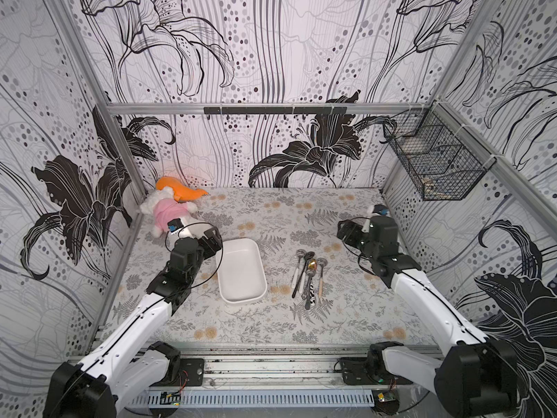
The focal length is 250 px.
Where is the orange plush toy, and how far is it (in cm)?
(181, 192), 117.4 cm
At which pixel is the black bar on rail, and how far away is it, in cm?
(218, 110), 92.7 cm
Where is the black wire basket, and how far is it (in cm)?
(439, 155), 90.0 cm
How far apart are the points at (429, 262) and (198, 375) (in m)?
0.92
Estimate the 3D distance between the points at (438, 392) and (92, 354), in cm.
60.4
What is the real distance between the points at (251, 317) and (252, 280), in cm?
13.1
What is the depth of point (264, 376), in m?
0.75
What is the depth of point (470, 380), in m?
0.40
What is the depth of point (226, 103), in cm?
94.5
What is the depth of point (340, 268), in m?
0.97
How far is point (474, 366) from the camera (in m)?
0.40
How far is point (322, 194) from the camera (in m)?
1.22
